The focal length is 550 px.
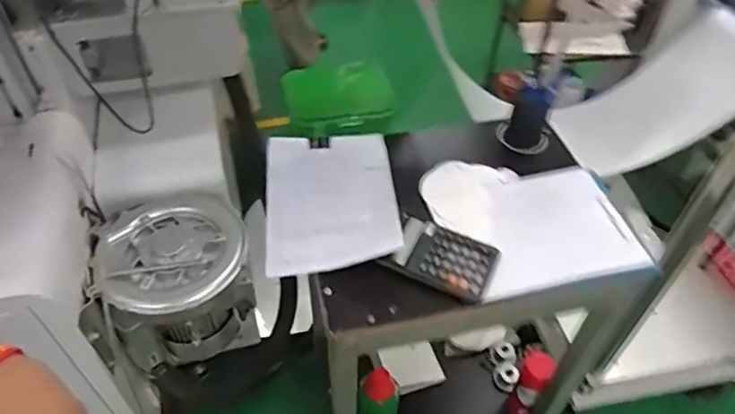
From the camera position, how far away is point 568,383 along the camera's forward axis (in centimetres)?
109.3

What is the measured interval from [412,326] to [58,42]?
673mm

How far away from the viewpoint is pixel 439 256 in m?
0.821

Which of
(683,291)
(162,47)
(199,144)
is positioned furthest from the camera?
(683,291)

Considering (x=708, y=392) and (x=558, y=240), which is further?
(x=708, y=392)

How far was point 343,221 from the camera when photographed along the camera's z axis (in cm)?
86.2

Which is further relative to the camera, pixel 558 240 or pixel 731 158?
pixel 558 240

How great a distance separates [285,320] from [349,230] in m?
0.488

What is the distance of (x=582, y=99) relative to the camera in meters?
1.885

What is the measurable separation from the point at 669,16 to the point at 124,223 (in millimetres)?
1763

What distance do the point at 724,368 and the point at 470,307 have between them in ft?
3.212

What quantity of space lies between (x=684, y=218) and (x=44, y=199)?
984 millimetres

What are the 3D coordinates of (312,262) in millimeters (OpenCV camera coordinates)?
(-82, 82, 817)

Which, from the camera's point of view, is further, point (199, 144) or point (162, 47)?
point (199, 144)

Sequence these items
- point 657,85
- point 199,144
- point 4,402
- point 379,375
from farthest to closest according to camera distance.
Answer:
point 657,85
point 379,375
point 199,144
point 4,402

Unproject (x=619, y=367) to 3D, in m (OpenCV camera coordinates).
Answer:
(0.625, 0.398, 1.364)

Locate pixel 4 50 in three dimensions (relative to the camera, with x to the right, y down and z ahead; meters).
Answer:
(-0.506, -0.218, 0.767)

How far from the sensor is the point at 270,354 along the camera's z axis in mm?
1268

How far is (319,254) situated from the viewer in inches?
32.42

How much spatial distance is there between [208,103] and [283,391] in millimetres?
677

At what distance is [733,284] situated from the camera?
1.411 meters

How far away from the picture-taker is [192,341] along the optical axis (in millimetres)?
938

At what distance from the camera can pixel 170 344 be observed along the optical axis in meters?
0.921
